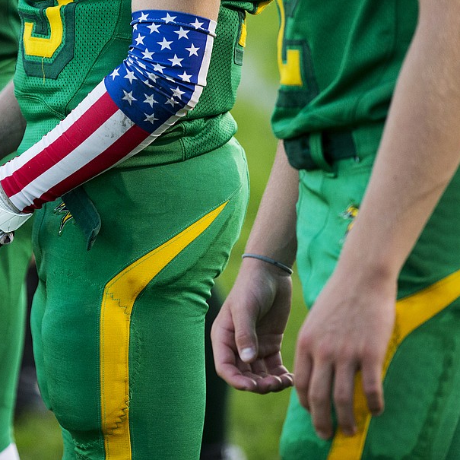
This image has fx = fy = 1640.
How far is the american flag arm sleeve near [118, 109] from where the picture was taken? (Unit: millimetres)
1620 millimetres
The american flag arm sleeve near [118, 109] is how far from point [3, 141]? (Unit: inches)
11.4 inches
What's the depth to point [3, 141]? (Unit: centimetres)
188.1 centimetres
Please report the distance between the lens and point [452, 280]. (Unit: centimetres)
146.9 centimetres
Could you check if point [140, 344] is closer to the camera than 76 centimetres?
No
